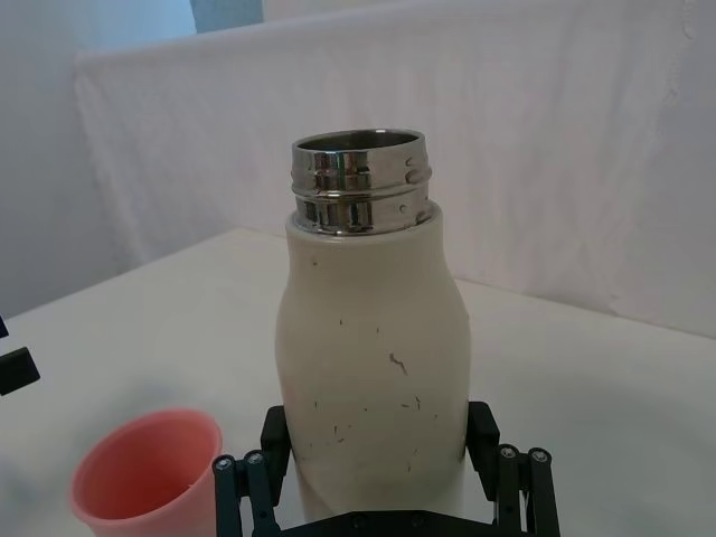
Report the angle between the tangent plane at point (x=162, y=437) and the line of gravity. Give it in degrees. 11°.
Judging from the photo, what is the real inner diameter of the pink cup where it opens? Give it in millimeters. 59 millimeters.
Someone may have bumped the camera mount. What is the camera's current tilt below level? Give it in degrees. 25°.
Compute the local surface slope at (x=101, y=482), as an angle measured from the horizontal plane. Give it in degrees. 77°.
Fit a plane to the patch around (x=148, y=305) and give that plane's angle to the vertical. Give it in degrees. 90°.
